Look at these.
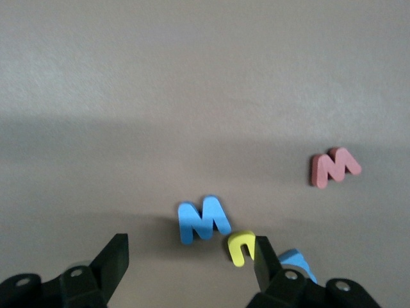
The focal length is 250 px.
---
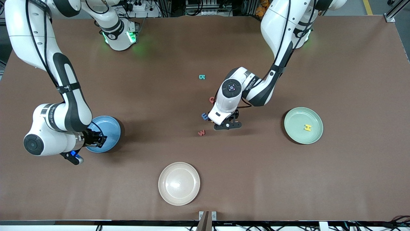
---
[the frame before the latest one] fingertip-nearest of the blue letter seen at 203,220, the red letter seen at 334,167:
blue letter
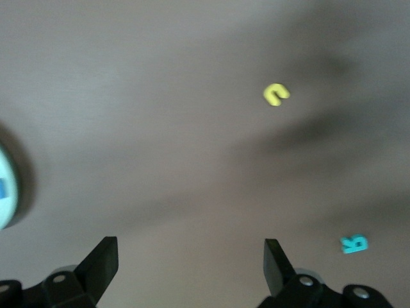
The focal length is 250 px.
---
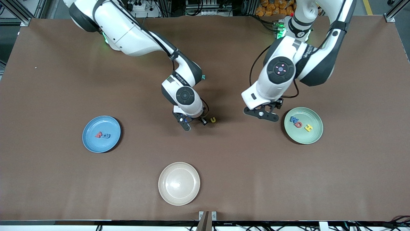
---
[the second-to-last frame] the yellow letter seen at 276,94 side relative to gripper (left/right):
right
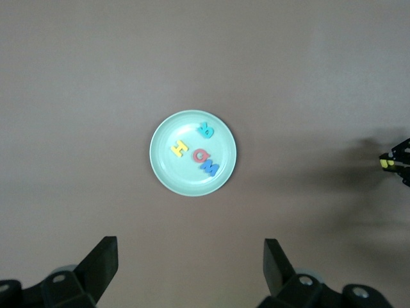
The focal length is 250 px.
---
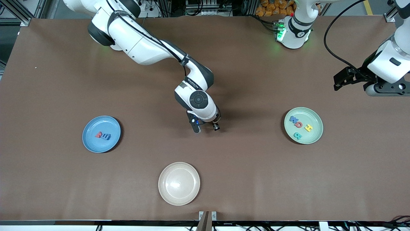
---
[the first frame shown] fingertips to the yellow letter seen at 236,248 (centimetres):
4.1
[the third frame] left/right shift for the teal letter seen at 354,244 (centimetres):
23.5 to the right
